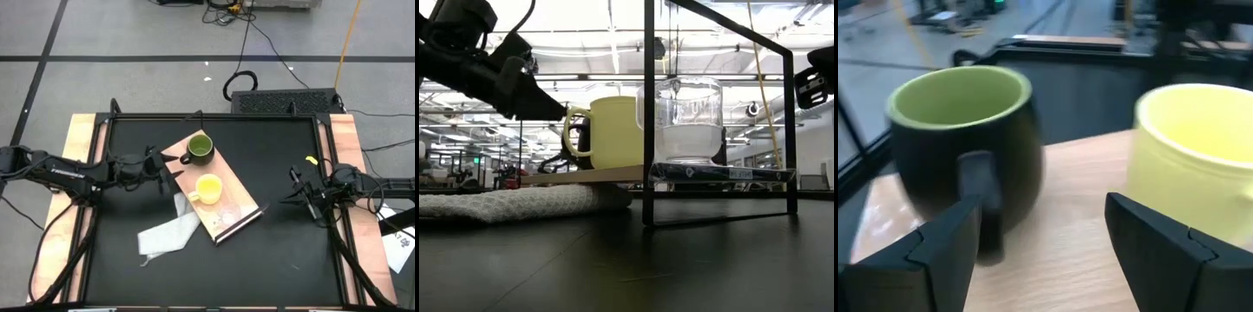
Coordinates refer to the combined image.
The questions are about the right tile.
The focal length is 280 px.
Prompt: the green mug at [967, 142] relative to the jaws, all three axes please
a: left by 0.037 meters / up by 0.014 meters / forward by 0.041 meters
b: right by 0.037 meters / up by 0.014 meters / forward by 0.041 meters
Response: a: left by 0.037 meters / up by 0.014 meters / forward by 0.041 meters

